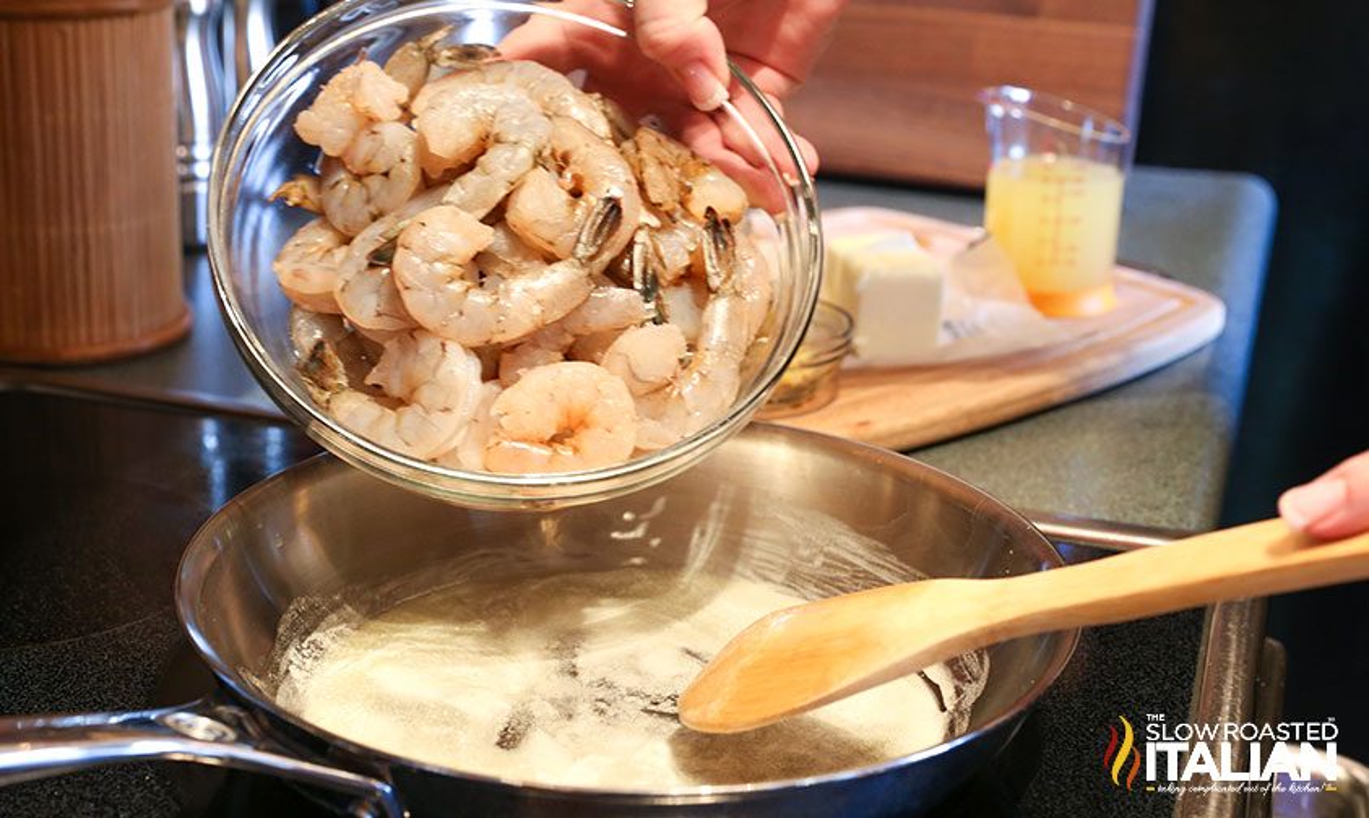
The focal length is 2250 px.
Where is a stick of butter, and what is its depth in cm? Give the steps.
Position in the image: (887, 294)
Endpoints: (859, 236), (916, 359)
Apparent size = sqrt((916 - 859)**2 + (359 - 236)**2) = 136 px
Actual size ~ 5.6 cm
Depth = focal length * actual size / apparent size = 2250 * 5.6 / 136 = 92.6 cm
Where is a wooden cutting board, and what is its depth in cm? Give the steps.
Position in the image: (1022, 374)
Endpoints: (778, 422), (1223, 309)
Apparent size = sqrt((1223 - 778)**2 + (422 - 309)**2) = 459 px
Actual size ~ 18.6 cm
Depth = focal length * actual size / apparent size = 2250 * 18.6 / 459 = 91.2 cm
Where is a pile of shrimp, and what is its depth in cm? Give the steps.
Position in the image: (512, 270)
Endpoints: (297, 177), (741, 367)
Apparent size = sqrt((741 - 297)**2 + (367 - 177)**2) = 483 px
Actual size ~ 14.6 cm
Depth = focal length * actual size / apparent size = 2250 * 14.6 / 483 = 68.0 cm
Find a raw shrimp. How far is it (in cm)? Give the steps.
Position in the image: (707, 357)
Endpoints: (666, 445), (731, 229)
Apparent size = sqrt((731 - 666)**2 + (445 - 229)**2) = 226 px
Actual size ~ 6.8 cm
Depth = focal length * actual size / apparent size = 2250 * 6.8 / 226 = 67.7 cm
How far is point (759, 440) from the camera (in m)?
0.730
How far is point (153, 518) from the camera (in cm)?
76.0
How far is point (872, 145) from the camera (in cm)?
127.6
